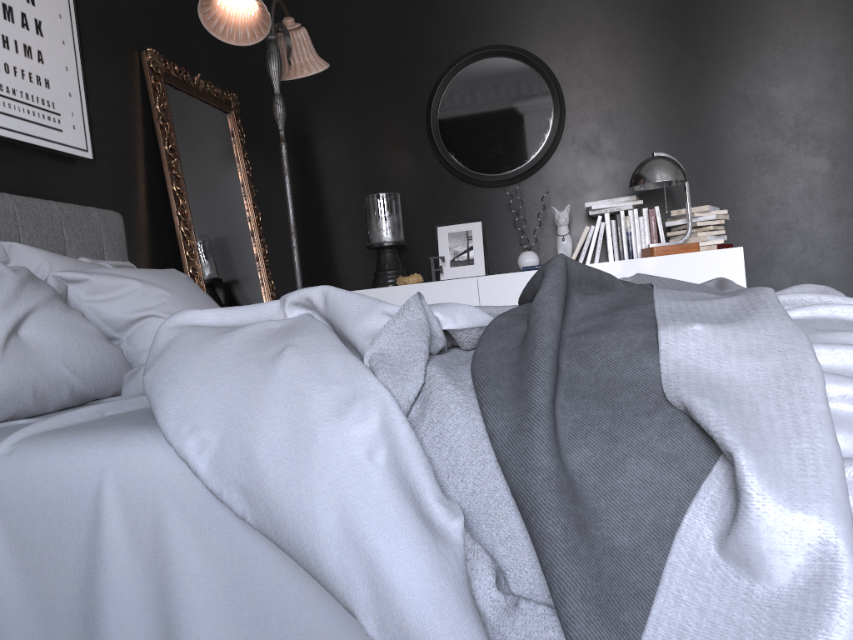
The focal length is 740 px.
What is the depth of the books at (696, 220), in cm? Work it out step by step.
Edges: (665, 224), (728, 217)
True size ≈ 38.3 cm
Apparent size = √((728 - 665)² + (224 - 217)²) = 63 px
Distance from the camera = focal length × true size / apparent size = 740 × 38.3 / 63 = 449.9 cm
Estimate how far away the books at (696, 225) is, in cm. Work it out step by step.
Edges: (670, 227), (724, 224)
True size ≈ 33.1 cm
Apparent size = √((724 - 670)² + (227 - 224)²) = 54 px
Distance from the camera = focal length × true size / apparent size = 740 × 33.1 / 54 = 453.6 cm
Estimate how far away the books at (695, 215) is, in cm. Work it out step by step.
Edges: (670, 216), (727, 214)
True size ≈ 34.6 cm
Apparent size = √((727 - 670)² + (216 - 214)²) = 57 px
Distance from the camera = focal length × true size / apparent size = 740 × 34.6 / 57 = 449.2 cm
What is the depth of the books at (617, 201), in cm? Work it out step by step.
Edges: (584, 206), (641, 199)
True size ≈ 35.2 cm
Apparent size = √((641 - 584)² + (206 - 199)²) = 57 px
Distance from the camera = focal length × true size / apparent size = 740 × 35.2 / 57 = 457.0 cm
